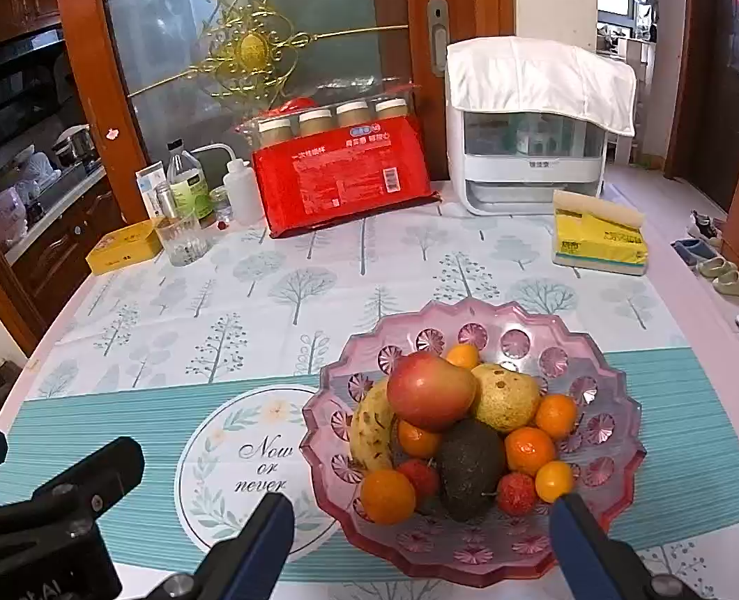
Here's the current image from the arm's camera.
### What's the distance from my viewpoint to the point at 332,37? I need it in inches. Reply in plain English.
In this image, the depth of the point at 332,37 is roughly 28.1 in.

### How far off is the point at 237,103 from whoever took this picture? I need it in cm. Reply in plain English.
From the viewpoint of this photo, the point at 237,103 is 78.9 cm away.

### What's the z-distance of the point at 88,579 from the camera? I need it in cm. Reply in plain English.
From the viewpoint of this photo, the point at 88,579 is 7.0 cm away.

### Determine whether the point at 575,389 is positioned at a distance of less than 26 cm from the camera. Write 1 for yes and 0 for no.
0

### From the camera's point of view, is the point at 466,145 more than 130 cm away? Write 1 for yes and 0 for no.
0

